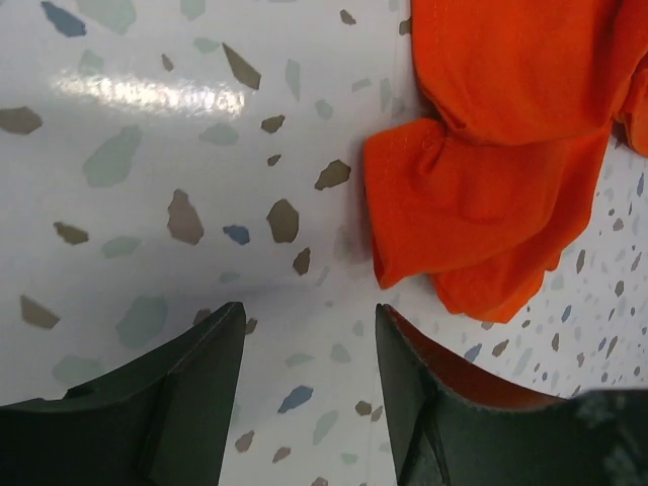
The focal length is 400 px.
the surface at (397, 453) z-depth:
11 centimeters.
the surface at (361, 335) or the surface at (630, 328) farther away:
The surface at (630, 328).
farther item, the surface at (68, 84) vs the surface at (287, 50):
The surface at (287, 50).
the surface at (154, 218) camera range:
14 centimeters.
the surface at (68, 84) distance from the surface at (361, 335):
16 centimeters.
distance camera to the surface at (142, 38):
12 centimeters.
